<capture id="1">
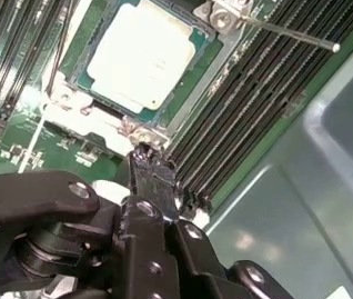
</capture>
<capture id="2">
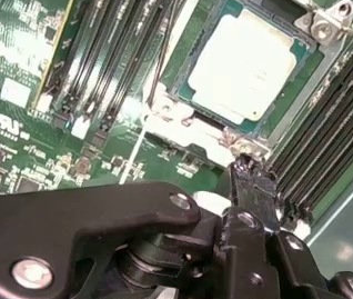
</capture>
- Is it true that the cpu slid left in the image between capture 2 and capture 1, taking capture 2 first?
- yes
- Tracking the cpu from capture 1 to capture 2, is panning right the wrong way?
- no
